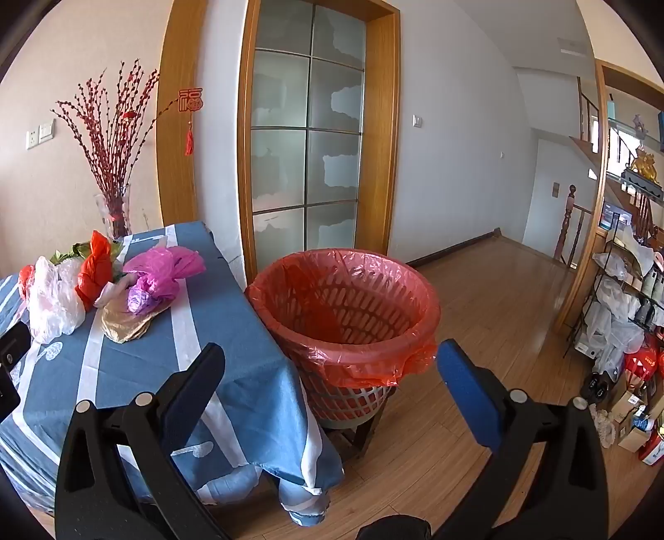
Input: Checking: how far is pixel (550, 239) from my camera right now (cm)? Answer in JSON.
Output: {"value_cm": 343.2}
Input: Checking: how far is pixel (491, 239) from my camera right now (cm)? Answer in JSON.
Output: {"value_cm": 319.9}
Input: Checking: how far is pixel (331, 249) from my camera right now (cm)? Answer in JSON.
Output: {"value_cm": 50.2}
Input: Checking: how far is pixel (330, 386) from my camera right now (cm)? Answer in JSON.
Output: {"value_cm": 31.6}
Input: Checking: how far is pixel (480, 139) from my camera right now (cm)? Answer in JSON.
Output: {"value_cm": 213.1}
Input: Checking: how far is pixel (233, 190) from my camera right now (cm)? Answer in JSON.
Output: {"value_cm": 104.7}
